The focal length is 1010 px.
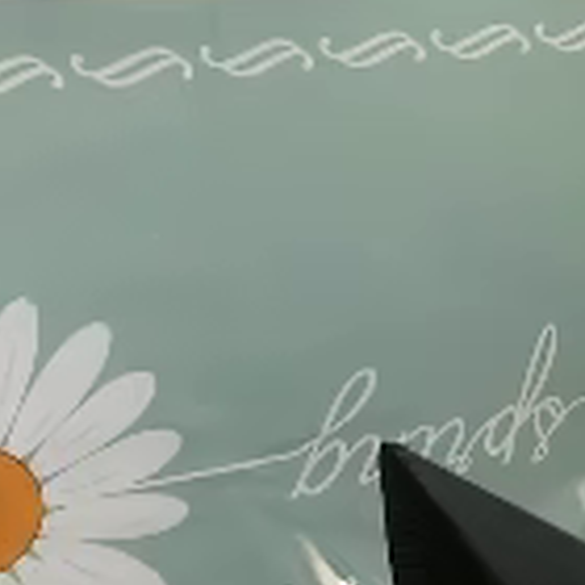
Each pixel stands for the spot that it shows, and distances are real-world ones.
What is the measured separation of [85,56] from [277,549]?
0.153 meters

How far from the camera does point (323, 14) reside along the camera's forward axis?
28.0cm

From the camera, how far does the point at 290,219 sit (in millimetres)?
286

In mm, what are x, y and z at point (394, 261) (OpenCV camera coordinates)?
(30, -9, 301)

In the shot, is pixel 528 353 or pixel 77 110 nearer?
pixel 77 110

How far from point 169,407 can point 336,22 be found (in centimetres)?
11.6

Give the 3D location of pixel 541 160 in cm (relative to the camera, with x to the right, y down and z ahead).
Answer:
(7.5, -4.0, 31.6)

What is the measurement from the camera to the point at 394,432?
1.020 ft

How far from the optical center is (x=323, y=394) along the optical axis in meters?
0.299

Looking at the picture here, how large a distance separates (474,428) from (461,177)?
7.9 centimetres

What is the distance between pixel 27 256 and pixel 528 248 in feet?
0.508

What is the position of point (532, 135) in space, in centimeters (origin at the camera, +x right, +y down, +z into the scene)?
(7.2, -4.7, 31.3)

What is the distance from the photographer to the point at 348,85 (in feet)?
0.939

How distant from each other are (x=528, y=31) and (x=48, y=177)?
0.149 metres

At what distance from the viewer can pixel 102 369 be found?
0.270 m

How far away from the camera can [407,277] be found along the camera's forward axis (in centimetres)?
30.4

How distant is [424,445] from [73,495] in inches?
4.34

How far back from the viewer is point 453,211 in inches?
12.07

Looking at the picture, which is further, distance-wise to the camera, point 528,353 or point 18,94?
point 528,353

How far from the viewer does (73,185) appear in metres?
0.259
